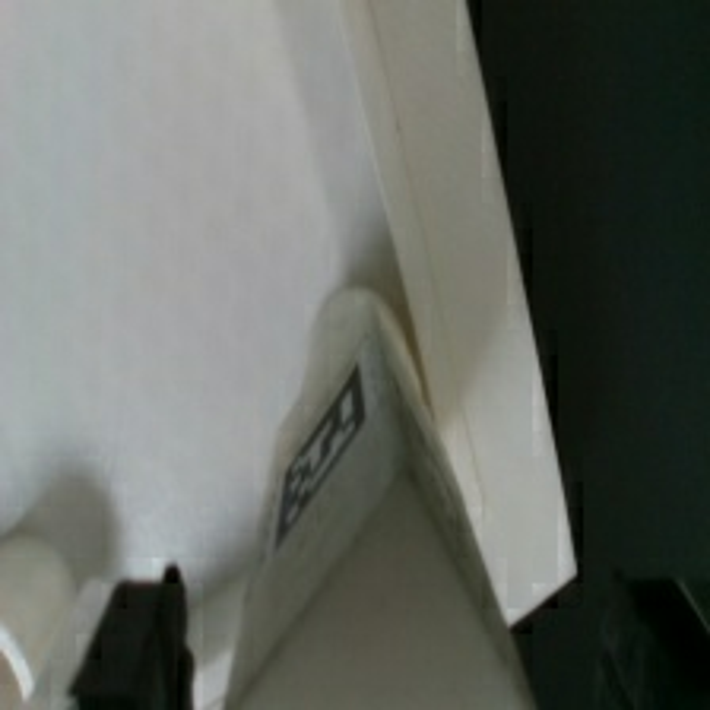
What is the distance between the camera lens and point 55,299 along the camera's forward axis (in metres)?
0.150

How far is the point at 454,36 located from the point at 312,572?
0.267 feet

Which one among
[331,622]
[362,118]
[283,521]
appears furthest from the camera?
[362,118]

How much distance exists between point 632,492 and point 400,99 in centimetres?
11.0

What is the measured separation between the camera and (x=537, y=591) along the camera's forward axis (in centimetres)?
13.9

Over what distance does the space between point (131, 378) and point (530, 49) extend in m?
0.131

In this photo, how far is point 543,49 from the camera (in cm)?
14.6

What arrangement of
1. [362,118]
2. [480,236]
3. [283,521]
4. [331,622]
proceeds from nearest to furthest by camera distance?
1. [331,622]
2. [283,521]
3. [480,236]
4. [362,118]

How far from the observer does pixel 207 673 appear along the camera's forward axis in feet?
0.476

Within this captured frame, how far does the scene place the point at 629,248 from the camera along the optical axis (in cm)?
15.5

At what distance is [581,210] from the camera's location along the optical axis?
0.153m

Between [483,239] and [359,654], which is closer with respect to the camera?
[359,654]

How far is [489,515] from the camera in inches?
5.31

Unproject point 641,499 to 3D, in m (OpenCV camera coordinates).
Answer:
(0.093, 0.028, 0.166)

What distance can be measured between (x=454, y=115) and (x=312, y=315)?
0.184ft

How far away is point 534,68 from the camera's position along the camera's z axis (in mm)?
146

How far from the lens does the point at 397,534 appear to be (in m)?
0.063

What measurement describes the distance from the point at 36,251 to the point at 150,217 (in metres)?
0.034

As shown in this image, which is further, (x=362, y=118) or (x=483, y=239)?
(x=362, y=118)

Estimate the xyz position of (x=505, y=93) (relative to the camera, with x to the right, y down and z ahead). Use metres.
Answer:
(0.043, -0.042, 0.147)

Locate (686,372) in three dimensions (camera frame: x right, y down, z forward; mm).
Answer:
(104, 4, 161)

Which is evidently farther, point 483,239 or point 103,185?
point 103,185

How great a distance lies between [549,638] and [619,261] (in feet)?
0.244
